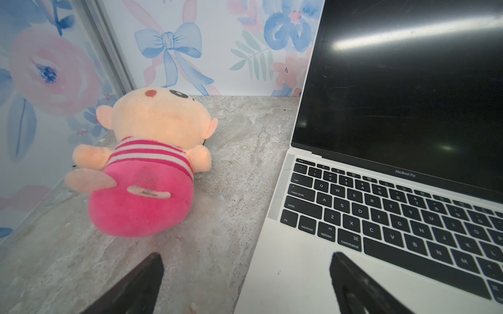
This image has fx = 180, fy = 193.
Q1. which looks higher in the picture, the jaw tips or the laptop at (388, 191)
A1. The laptop at (388, 191)

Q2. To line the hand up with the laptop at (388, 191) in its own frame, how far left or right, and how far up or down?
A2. 17.0 centimeters right, then 4.0 centimeters down

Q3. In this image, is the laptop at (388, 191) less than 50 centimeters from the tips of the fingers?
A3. Yes

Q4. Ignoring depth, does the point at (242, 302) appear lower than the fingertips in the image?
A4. Yes

